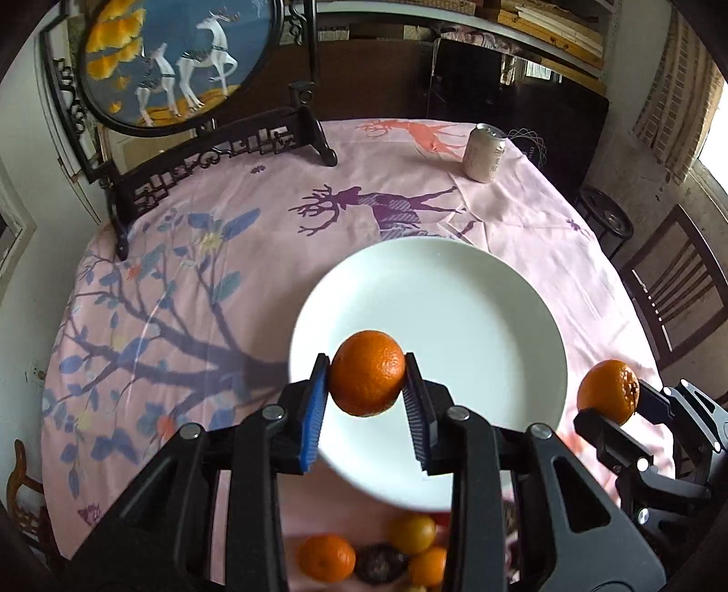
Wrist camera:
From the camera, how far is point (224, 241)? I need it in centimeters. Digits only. 32
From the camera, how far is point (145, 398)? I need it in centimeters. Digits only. 21
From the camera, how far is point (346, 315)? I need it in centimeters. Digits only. 26
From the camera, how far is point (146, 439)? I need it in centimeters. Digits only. 18
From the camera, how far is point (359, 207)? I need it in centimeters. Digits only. 35
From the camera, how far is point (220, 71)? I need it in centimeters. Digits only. 27
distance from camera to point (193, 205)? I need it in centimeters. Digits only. 36
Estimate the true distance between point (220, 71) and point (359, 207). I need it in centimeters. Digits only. 30
